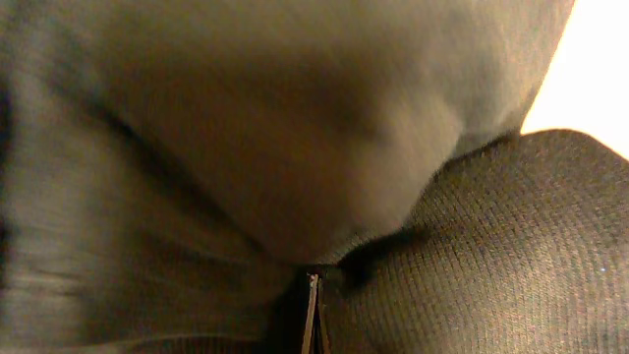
Question: How far is point (338, 131) from where the picture was taken?
Answer: The depth of point (338, 131) is 102 millimetres.

Question: Determine the distance from point (338, 131) to point (518, 287).
Answer: The distance of point (338, 131) from point (518, 287) is about 77 millimetres.

Question: Can you tell me whether point (326, 315) or point (518, 287) is closer to the camera?
Answer: Out of point (326, 315) and point (518, 287), closest to the camera is point (326, 315).

Question: If I'm looking through this camera, how far away is point (338, 141)?
Answer: The picture puts point (338, 141) at a depth of 102 millimetres.

Question: If I'm looking through this camera, how far away is point (327, 139)?
Answer: From the look of it, point (327, 139) is 102 millimetres from the camera.

Question: What is the Euclidean distance between point (327, 139) and point (338, 141)?
Answer: Going straight from point (327, 139) to point (338, 141) covers 4 millimetres.

